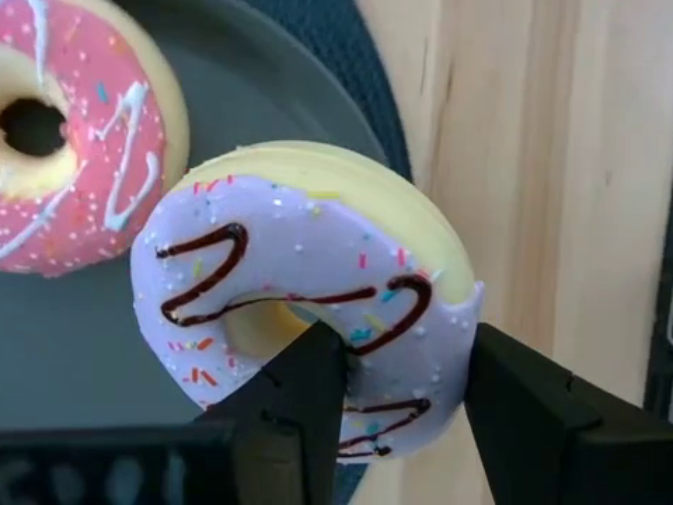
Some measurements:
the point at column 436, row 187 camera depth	18.2 cm
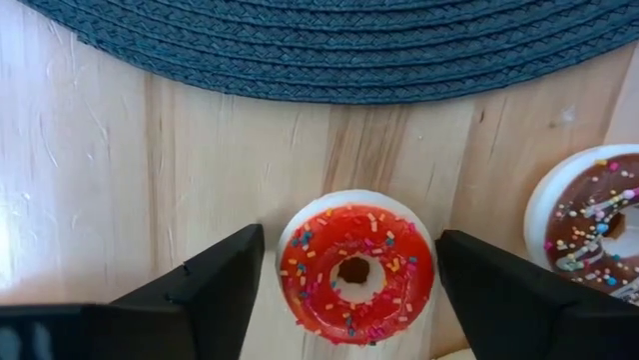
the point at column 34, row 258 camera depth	11.0 cm
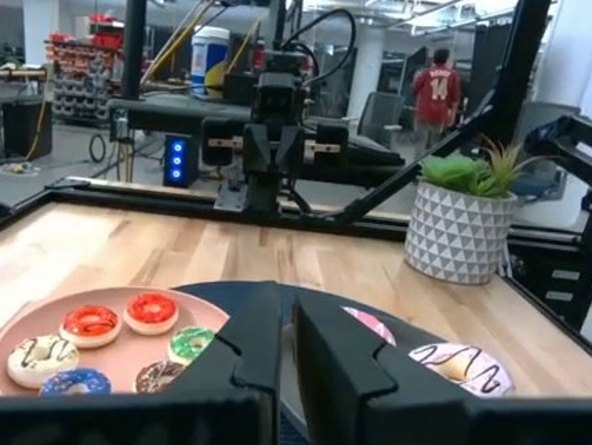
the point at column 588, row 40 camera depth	274.8 cm
